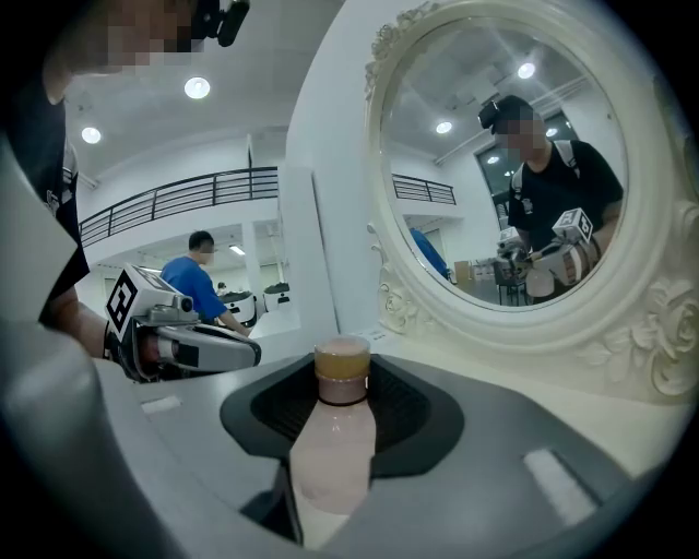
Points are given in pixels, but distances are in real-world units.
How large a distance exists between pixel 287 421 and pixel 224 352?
9.3cm

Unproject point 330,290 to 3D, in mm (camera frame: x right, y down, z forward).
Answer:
(-117, 100, 1105)

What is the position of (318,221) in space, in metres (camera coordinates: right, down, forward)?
(-0.203, -0.383, 1.103)

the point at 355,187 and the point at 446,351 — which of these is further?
the point at 355,187

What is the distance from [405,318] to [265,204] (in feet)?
11.112

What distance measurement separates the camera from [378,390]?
87mm

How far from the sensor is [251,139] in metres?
3.058

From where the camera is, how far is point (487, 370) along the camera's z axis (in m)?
0.198

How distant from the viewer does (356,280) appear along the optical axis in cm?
72.1

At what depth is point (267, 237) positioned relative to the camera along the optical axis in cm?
345.9

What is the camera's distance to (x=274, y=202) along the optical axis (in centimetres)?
294.6

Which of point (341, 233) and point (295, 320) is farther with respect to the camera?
point (295, 320)

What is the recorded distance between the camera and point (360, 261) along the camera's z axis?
0.641m

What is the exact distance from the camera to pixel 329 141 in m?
0.713

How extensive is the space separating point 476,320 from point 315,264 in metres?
0.971

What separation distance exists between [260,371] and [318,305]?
1.025m

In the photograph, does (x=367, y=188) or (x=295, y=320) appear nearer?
(x=367, y=188)
